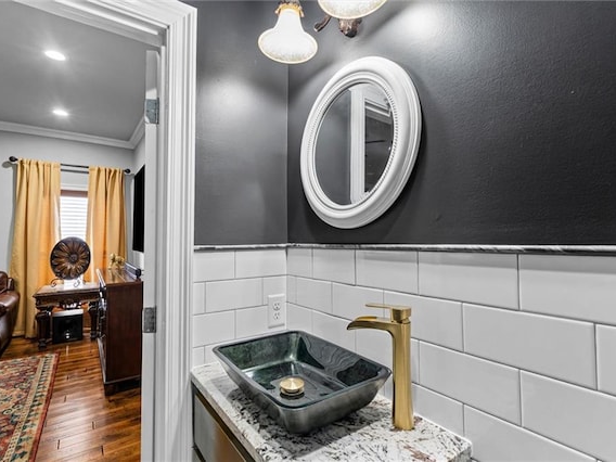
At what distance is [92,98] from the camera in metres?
2.96

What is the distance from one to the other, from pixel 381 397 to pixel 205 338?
0.58 m

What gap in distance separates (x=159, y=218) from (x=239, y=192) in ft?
0.92

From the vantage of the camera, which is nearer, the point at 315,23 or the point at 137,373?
the point at 315,23

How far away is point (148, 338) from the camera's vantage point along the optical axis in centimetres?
102

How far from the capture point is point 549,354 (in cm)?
55

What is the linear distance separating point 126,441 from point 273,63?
7.29ft

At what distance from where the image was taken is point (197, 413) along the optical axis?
3.13 feet

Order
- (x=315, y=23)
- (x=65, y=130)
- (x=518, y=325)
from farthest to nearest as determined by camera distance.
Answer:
(x=65, y=130) → (x=315, y=23) → (x=518, y=325)

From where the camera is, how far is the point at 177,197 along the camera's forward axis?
3.22ft

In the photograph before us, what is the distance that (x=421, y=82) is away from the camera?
30.9 inches

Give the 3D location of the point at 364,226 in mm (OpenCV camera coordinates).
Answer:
(169, -14, 916)

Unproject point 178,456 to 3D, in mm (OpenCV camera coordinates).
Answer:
(-405, 702, 963)

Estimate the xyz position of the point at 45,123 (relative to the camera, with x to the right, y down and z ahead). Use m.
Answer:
(-3.08, -1.26, 3.61)

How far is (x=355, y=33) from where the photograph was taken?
37.7 inches

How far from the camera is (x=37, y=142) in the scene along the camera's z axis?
3.81 metres

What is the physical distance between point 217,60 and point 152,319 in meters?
0.92

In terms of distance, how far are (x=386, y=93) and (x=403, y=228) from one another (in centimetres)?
37

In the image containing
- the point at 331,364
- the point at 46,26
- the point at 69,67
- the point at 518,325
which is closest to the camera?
the point at 518,325

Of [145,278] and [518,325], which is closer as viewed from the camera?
[518,325]

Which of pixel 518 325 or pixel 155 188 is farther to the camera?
pixel 155 188

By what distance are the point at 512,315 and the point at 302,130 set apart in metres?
0.89

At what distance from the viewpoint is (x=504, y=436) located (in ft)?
1.97
